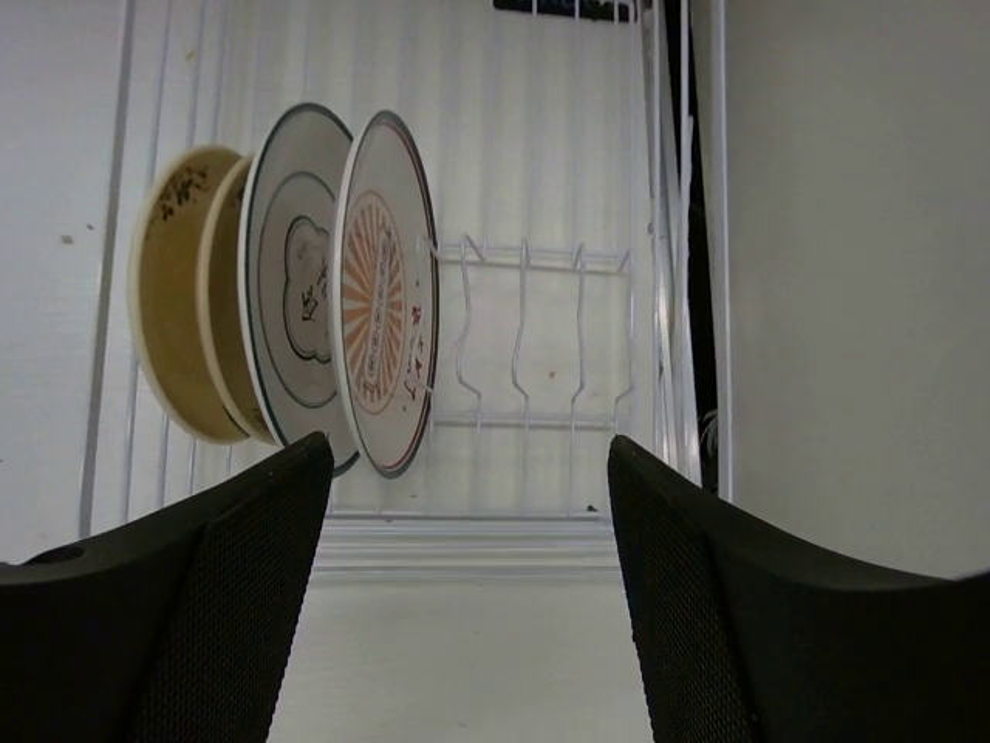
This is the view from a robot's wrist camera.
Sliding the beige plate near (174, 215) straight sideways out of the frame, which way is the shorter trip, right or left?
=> left
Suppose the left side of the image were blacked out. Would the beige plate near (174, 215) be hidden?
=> yes
